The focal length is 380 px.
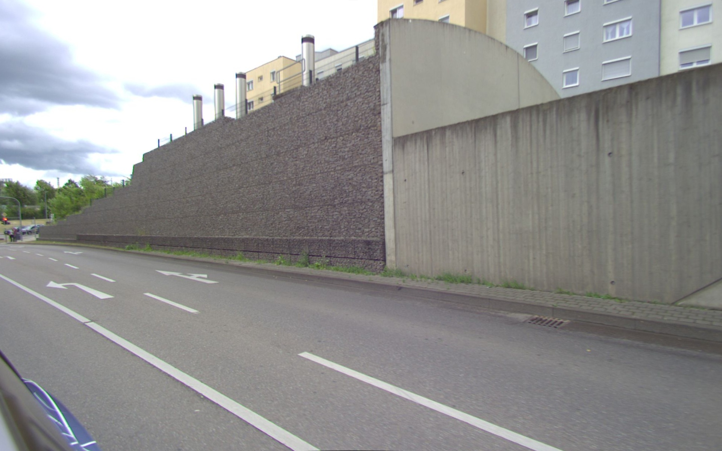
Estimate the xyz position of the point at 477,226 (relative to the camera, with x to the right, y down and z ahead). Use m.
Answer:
(2.43, 0.04, 7.50)

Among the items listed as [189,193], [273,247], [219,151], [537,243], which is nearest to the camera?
[537,243]

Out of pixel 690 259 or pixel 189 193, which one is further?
pixel 189 193

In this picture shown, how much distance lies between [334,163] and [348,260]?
2.87 metres

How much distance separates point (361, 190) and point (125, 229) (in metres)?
23.3

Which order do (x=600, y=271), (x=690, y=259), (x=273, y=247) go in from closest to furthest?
1. (x=690, y=259)
2. (x=600, y=271)
3. (x=273, y=247)

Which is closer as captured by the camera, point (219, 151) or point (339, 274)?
point (339, 274)

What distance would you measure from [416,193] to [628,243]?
13.2 feet

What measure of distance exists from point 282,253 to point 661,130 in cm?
997

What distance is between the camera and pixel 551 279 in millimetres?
6524

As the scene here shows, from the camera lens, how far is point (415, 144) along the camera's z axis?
8420 mm

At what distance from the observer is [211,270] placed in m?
13.3

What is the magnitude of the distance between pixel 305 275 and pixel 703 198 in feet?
25.9

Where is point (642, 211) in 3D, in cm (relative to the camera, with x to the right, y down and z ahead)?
(427, -18, 557)

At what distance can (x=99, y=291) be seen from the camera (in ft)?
30.8

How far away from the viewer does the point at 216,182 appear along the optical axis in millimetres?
16985

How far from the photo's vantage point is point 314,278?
31.6 feet

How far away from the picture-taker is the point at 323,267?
34.7ft

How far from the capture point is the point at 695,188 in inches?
203

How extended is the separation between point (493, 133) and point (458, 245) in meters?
2.25

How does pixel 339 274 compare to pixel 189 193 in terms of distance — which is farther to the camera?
pixel 189 193

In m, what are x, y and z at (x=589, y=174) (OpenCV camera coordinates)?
(3.77, -0.78, 6.05)

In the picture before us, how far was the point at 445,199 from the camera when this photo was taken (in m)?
7.96
